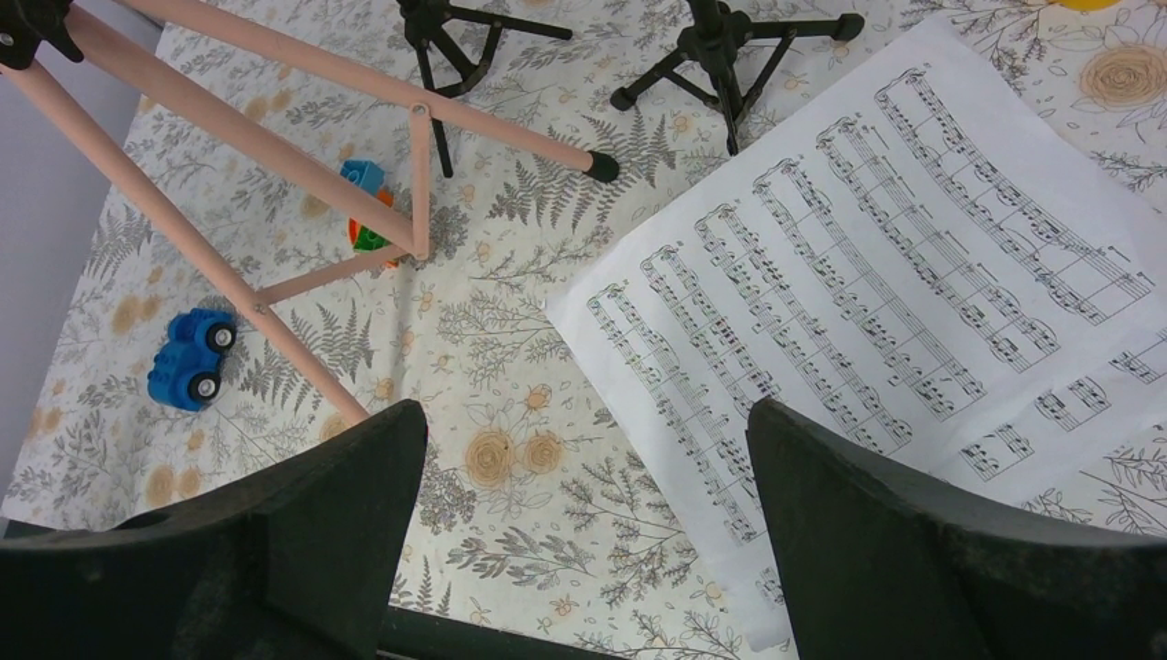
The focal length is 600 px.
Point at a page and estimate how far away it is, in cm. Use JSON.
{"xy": [893, 278], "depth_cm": 34.3}
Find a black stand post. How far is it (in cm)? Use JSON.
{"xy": [723, 30], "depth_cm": 32.7}
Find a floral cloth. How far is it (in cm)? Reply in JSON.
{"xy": [548, 550], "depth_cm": 38.4}
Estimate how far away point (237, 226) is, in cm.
61.2
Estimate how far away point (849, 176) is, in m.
0.353
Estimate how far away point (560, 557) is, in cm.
37.9
